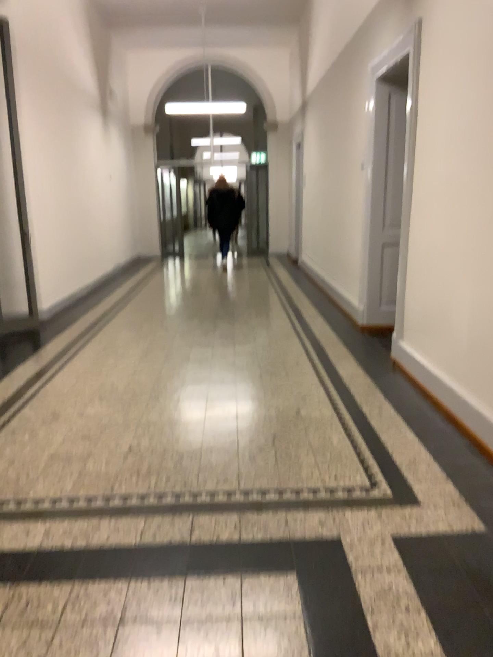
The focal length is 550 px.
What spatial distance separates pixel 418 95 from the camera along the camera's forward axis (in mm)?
3746

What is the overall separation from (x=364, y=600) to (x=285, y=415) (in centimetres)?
161

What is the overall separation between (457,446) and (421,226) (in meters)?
1.58

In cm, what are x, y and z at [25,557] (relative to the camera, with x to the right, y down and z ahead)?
(-85, 91, 212)

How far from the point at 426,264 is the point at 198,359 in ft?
6.60

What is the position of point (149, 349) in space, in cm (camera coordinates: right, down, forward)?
(-88, 25, 498)

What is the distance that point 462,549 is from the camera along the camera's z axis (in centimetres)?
208

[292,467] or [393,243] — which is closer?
[292,467]

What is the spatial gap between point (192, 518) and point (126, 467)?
607mm

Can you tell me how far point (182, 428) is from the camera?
323 cm

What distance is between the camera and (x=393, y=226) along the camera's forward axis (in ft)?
15.7

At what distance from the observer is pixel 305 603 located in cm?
181

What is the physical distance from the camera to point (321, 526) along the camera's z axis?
224 cm

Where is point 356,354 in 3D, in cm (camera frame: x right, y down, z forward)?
(94, 28, 459)

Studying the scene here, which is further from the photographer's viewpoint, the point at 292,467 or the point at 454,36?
the point at 454,36

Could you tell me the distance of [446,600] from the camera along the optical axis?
5.97ft

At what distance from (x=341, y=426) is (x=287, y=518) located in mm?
1019

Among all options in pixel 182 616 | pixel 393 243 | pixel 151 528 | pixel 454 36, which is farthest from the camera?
pixel 393 243

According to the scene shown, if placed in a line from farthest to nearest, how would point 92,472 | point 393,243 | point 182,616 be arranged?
point 393,243 > point 92,472 > point 182,616

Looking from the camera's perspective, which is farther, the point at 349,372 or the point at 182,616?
the point at 349,372

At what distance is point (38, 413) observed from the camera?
351 cm

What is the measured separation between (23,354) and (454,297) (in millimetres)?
3726

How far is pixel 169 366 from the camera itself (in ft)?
14.6
